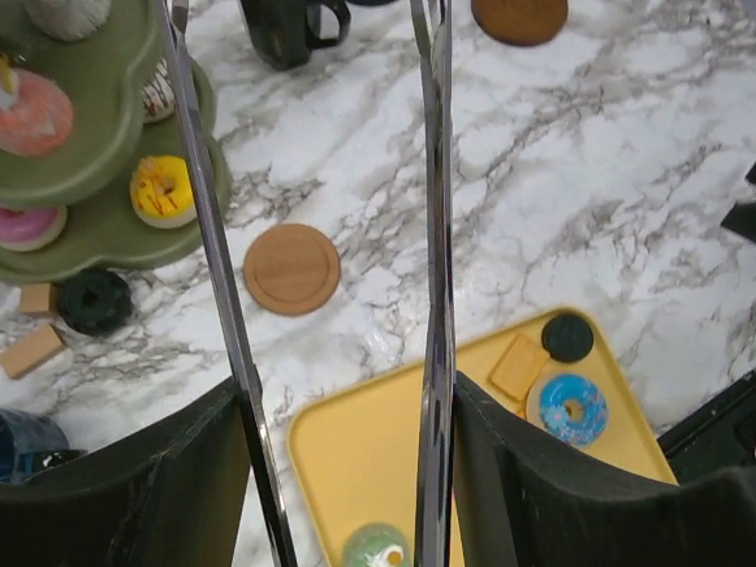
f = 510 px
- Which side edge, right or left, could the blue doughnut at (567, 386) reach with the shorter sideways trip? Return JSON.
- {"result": "right"}
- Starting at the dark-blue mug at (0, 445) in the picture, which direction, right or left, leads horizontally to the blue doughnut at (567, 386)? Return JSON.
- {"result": "right"}
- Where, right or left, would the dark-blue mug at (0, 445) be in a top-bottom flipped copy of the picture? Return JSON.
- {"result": "left"}
